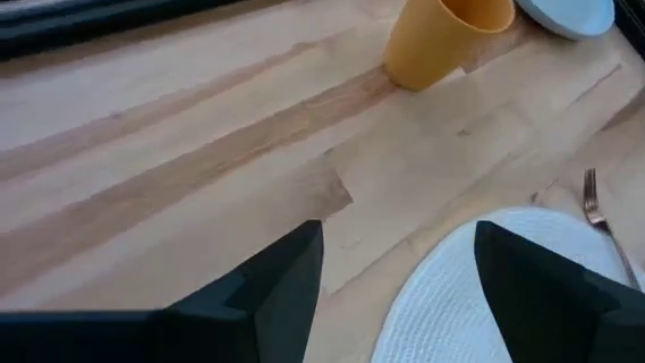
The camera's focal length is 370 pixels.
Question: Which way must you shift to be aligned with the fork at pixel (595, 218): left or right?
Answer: right

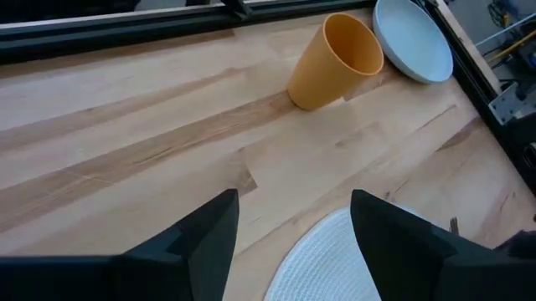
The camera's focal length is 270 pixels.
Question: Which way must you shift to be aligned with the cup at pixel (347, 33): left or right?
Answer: right

